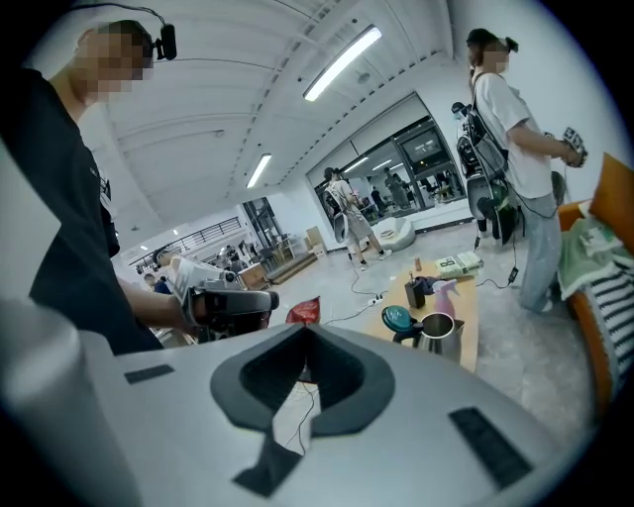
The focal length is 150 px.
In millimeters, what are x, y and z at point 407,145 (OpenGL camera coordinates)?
(1889, 2098, -2238)

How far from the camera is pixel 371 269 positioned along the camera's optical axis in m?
2.333

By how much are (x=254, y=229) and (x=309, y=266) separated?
2.261 meters

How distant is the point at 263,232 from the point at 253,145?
2967 mm

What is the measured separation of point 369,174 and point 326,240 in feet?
7.317

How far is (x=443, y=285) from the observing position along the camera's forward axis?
42.0cm

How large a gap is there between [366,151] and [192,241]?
5.476 meters

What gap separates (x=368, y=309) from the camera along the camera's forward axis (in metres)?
1.476

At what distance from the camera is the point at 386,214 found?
130.85 inches

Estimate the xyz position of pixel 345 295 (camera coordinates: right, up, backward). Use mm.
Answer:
(471, -587, -1965)

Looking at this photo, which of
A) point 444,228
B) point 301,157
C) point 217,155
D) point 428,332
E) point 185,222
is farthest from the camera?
point 301,157

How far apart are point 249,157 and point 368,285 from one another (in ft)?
10.279

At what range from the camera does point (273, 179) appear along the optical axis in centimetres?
407.2

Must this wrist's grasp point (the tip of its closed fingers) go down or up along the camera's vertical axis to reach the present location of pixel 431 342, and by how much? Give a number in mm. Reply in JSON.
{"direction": "down", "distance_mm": 174}

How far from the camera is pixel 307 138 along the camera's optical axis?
278.7 centimetres

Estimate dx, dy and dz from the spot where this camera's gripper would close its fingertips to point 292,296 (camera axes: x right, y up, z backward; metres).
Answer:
(-0.328, -0.771, -2.613)

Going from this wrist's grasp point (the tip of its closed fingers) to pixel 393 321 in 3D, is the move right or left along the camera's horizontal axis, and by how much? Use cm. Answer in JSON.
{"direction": "right", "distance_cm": 21.7}

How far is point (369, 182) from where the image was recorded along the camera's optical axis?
3.354 metres

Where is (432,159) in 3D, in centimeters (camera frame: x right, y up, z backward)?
(228.7, 174.4, -207.9)

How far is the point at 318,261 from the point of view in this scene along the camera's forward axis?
14.208ft

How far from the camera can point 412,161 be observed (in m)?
2.357

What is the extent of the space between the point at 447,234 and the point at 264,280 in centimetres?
426.6

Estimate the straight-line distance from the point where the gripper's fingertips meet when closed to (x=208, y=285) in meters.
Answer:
0.161

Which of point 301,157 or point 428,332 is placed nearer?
point 428,332

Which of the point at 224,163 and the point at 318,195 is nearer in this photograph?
the point at 224,163

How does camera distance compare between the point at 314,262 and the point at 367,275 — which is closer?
the point at 367,275

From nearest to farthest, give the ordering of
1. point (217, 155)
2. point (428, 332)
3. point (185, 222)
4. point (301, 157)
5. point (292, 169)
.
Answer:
point (428, 332)
point (217, 155)
point (185, 222)
point (301, 157)
point (292, 169)
